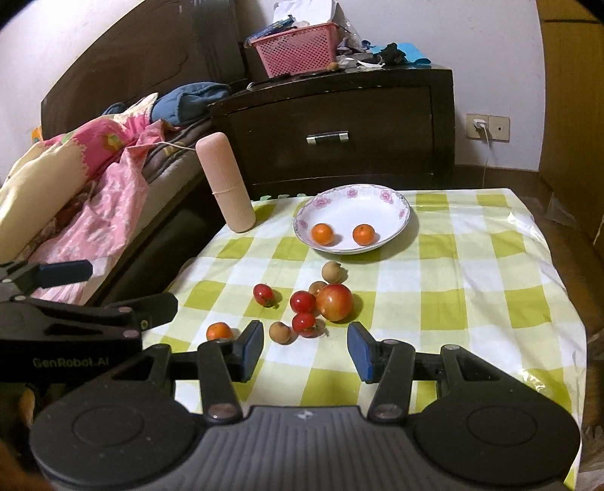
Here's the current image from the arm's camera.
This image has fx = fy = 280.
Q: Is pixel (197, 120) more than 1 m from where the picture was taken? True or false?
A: False
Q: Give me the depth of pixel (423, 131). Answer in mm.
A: ~498 mm
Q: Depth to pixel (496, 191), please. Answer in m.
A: ~0.409 m
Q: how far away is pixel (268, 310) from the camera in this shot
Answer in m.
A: ~0.362 m
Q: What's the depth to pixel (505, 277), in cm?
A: ~29.2 cm
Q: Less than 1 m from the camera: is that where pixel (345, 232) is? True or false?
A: True
